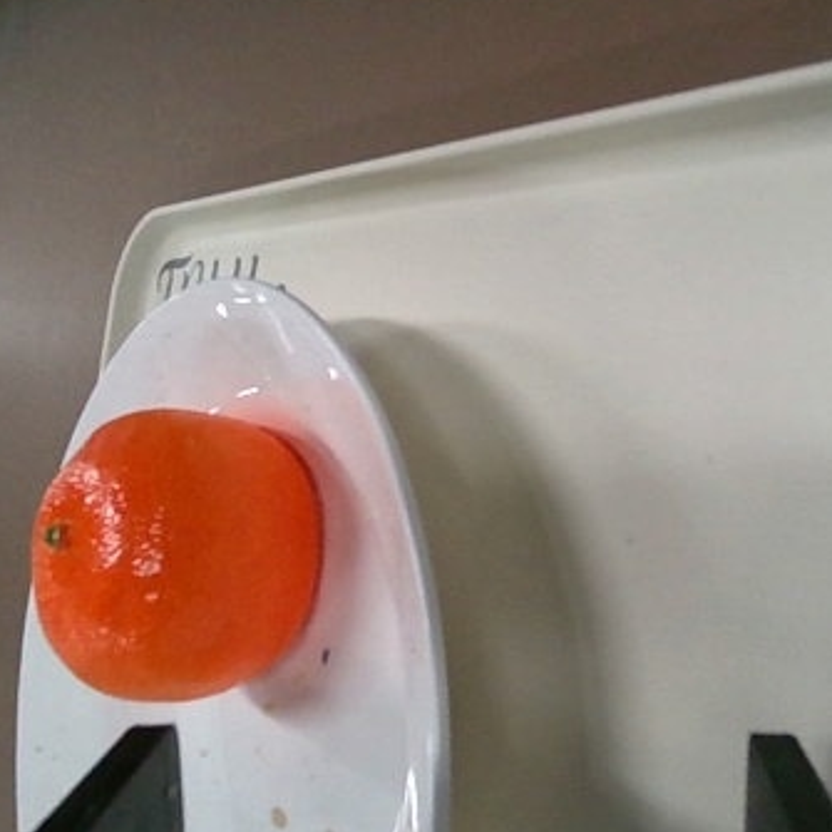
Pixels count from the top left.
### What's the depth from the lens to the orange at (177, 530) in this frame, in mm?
~213 mm.

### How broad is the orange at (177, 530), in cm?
~6.6 cm.

